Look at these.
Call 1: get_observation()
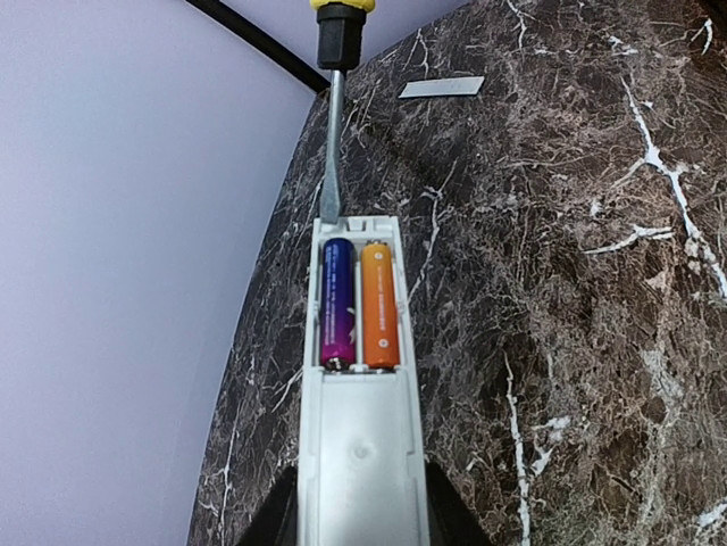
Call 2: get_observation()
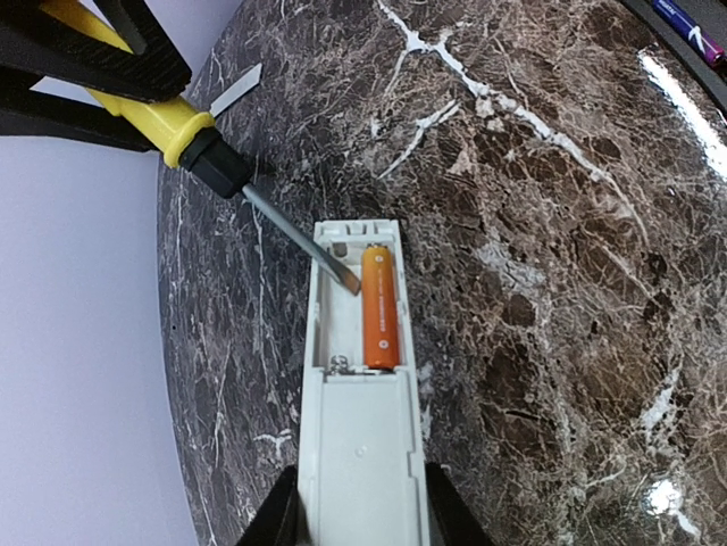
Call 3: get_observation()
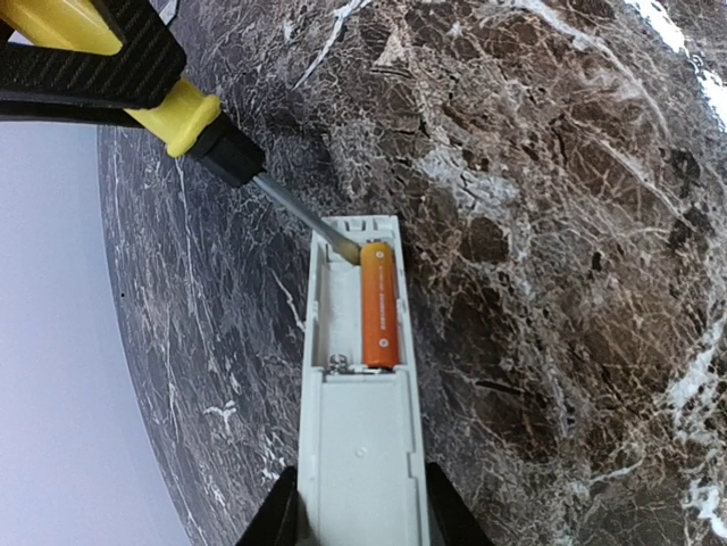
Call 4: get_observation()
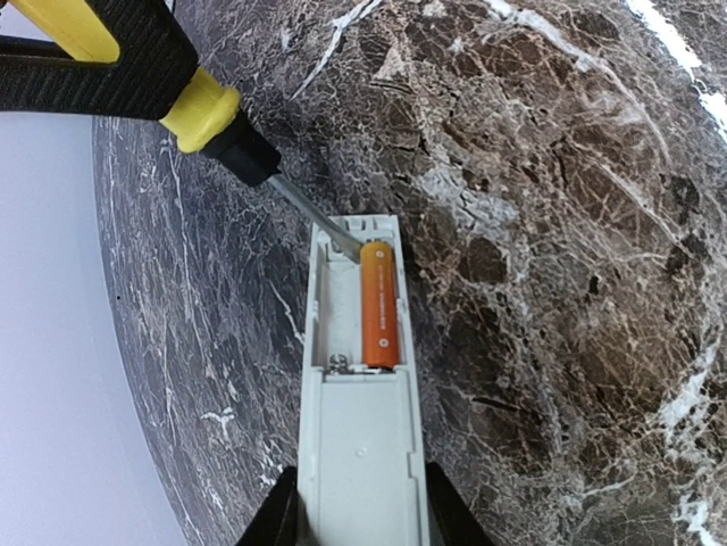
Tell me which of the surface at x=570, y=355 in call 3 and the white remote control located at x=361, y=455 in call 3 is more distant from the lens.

the surface at x=570, y=355 in call 3

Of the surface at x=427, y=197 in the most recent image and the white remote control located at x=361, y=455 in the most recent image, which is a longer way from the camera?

the surface at x=427, y=197 in the most recent image

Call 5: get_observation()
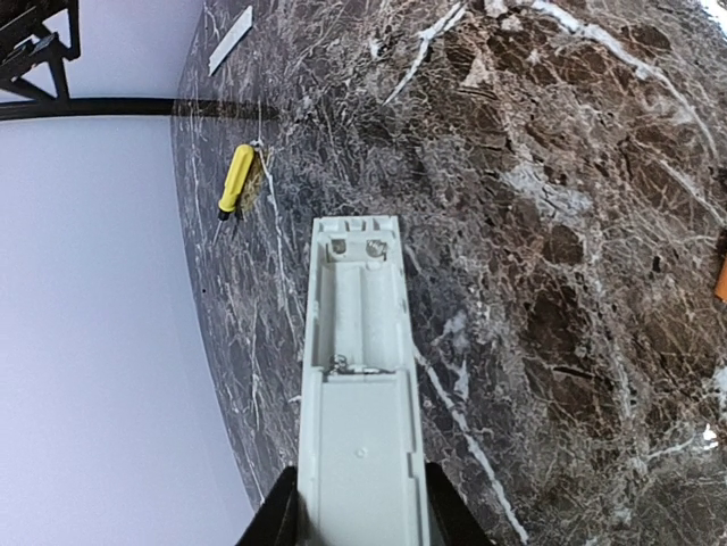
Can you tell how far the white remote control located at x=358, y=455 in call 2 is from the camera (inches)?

3.2 inches

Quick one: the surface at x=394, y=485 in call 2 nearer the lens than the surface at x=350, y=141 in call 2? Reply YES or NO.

YES

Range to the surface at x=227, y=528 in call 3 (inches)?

12.7 inches

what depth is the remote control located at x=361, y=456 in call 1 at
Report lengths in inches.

3.2 inches

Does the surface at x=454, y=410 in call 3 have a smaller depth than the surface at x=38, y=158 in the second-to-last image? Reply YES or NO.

YES

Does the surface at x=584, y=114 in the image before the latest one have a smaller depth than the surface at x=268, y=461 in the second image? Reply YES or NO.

YES

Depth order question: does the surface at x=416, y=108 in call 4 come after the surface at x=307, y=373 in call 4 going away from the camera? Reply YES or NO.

YES

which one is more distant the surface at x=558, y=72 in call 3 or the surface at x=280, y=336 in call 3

the surface at x=280, y=336 in call 3

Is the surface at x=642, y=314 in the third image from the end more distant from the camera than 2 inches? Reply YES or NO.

YES

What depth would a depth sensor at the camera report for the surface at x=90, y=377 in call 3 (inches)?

19.8 inches

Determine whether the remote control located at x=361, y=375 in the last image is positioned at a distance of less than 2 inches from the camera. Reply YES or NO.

NO

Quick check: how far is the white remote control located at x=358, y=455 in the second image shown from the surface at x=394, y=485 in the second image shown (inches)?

0.4 inches

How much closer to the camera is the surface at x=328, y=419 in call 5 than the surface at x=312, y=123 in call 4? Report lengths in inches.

3.4 inches

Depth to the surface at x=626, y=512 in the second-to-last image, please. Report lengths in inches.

3.5 inches

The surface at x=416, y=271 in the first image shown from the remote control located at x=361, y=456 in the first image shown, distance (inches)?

12.0 inches

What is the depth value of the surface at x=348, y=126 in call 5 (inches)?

9.1 inches

